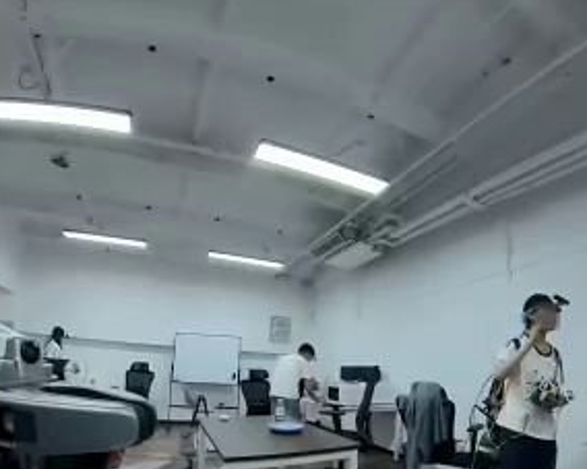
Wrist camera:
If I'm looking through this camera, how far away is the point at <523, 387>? Approximately 125.6 centimetres.
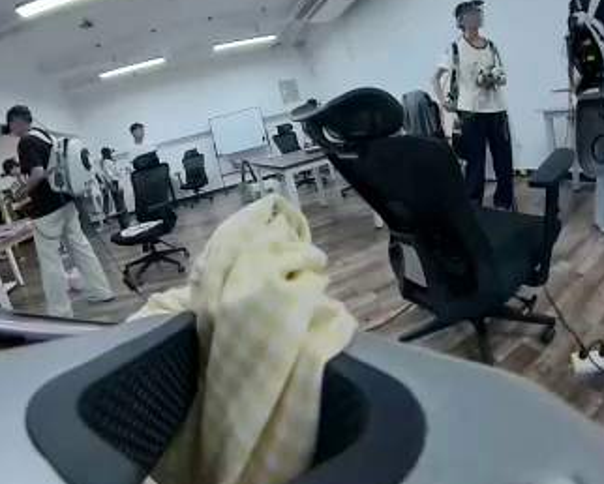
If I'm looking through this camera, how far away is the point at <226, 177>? Approximately 562.7 centimetres.
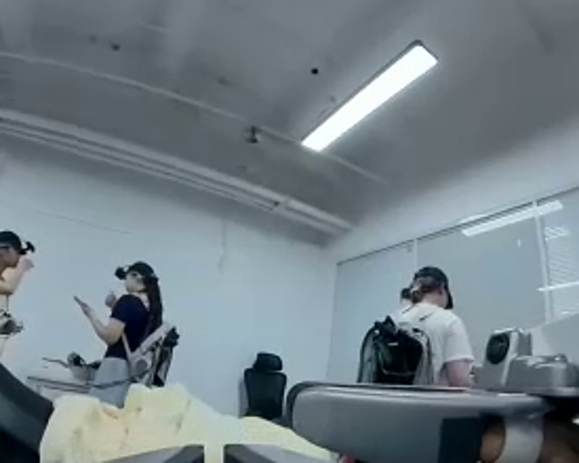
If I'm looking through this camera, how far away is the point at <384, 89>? Approximately 209.1 centimetres.
